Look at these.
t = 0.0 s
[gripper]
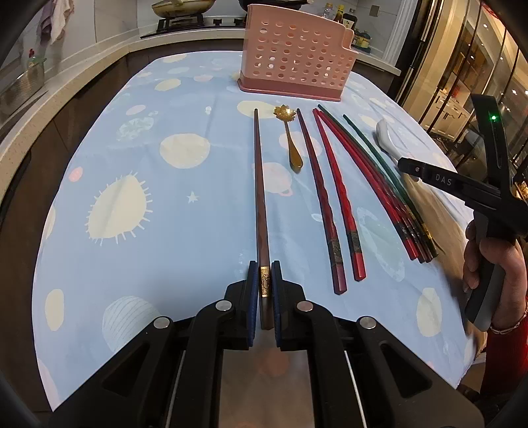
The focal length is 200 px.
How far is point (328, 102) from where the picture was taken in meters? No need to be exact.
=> 0.30 m
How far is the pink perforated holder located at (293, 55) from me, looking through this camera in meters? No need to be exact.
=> 0.23 m
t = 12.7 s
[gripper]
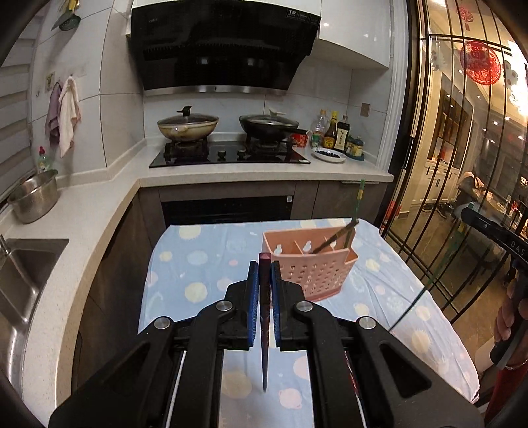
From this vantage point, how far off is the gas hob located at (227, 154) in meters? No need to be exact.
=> 0.95 m
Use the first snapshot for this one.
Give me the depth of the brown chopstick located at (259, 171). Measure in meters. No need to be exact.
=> 0.17 m
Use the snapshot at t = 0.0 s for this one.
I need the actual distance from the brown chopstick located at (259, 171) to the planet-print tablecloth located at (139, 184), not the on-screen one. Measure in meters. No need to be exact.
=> 0.11 m
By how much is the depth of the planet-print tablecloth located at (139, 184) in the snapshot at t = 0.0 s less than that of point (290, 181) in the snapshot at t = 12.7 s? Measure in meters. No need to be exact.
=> 0.73 m
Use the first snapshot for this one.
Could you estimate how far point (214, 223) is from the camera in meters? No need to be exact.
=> 0.14 m
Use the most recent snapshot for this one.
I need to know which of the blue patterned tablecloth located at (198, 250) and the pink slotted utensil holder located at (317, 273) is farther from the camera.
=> the blue patterned tablecloth
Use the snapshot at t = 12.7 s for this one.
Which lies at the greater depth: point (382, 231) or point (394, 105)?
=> point (382, 231)
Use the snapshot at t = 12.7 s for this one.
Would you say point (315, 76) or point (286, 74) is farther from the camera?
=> point (315, 76)
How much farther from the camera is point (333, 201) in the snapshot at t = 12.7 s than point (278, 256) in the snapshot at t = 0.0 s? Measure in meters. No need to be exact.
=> 0.88 m
